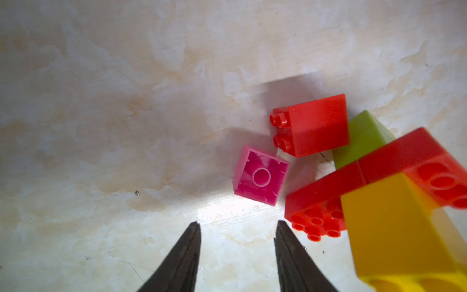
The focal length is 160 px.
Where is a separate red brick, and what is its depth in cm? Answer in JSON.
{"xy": [315, 123], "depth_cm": 10.6}
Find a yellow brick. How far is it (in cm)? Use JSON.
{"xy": [394, 227], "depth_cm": 6.8}
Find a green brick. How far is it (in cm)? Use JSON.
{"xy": [364, 136], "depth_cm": 10.9}
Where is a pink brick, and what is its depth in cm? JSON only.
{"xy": [260, 176], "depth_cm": 11.6}
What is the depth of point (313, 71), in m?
0.133
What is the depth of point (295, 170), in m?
0.142
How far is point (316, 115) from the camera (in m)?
0.105
